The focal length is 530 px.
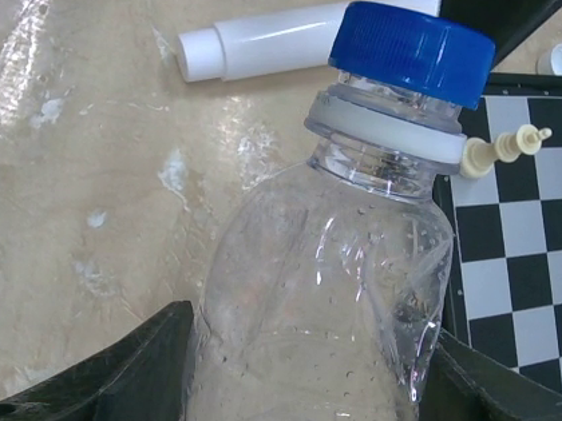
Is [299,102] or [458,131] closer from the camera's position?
[458,131]

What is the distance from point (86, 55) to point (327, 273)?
23.9cm

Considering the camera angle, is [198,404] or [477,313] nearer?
[198,404]

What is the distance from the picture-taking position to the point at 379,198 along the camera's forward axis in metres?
0.097

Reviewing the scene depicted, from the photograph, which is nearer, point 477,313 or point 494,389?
point 494,389

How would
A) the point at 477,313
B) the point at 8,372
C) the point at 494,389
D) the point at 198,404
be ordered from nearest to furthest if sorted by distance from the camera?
the point at 494,389, the point at 198,404, the point at 8,372, the point at 477,313

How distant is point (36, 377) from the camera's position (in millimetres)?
256

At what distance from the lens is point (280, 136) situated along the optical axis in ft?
1.038

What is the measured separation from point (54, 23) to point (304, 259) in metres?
0.247

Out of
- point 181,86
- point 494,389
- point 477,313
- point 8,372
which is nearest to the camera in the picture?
point 494,389

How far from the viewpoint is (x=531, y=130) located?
0.944 feet

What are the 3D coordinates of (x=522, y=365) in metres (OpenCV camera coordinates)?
(0.157, 0.100, 0.329)

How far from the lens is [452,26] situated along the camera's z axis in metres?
0.089

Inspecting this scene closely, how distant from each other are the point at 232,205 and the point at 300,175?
0.664 feet

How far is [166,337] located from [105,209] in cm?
18.1

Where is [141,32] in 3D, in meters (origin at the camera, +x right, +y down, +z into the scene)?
(-0.076, -0.097, 0.297)

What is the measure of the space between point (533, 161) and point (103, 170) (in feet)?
0.896

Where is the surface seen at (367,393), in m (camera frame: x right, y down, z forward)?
(0.016, 0.035, 0.097)

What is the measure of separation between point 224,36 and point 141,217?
10.4 centimetres

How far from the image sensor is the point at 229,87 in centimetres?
31.0

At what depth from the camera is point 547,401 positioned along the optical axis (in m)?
0.075

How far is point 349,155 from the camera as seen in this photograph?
0.097 m

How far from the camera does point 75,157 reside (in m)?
0.277
